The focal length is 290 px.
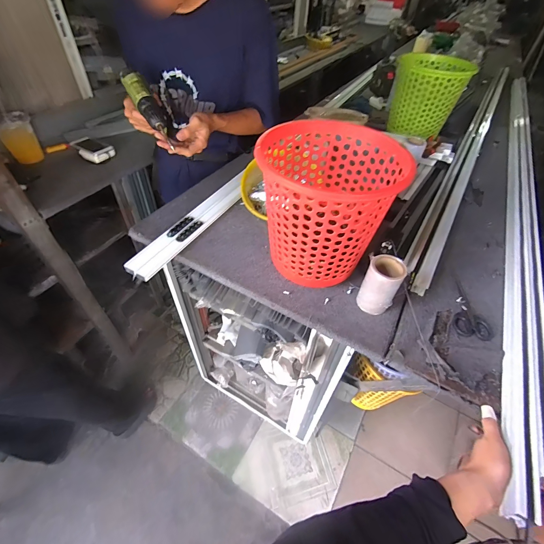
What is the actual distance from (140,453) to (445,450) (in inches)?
52.07

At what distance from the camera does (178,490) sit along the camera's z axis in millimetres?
1194

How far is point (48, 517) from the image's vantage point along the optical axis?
1.111 m

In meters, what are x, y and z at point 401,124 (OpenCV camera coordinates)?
(0.460, -0.526, 1.015)

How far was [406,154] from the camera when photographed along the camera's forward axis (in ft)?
1.539

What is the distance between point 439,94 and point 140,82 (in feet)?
2.849

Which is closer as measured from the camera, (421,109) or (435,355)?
(435,355)

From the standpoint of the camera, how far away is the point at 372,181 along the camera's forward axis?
1.795ft

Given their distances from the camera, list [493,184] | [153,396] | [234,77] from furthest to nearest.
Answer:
[153,396] > [493,184] > [234,77]

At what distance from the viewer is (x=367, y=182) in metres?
0.558

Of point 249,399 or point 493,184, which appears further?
point 249,399

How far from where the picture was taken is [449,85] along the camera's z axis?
0.868m

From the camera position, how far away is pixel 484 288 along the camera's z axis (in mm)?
625

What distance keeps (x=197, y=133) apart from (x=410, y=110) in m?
0.741

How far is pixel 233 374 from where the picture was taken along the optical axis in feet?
4.210

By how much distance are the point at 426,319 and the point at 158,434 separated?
1281 mm

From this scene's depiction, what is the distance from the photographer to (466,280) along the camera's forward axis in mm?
632

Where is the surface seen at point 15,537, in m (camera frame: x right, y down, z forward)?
(-0.917, 0.951, 1.071)

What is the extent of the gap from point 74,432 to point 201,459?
57.5 cm

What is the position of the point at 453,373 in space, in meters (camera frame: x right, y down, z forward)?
(0.300, 0.167, 0.476)

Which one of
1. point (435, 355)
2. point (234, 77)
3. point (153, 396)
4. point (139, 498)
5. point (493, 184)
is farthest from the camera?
point (153, 396)

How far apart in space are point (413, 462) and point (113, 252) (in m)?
1.737

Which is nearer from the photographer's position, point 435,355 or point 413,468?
point 435,355
